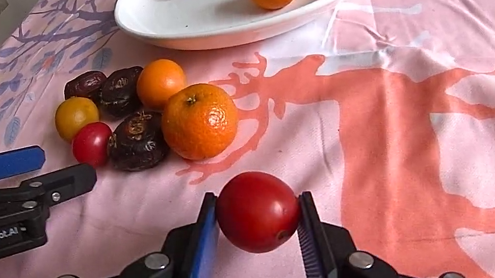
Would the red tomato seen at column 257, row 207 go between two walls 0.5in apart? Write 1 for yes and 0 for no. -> 0
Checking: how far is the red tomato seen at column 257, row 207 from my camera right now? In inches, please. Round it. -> 4in
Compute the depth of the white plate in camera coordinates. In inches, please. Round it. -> 11in
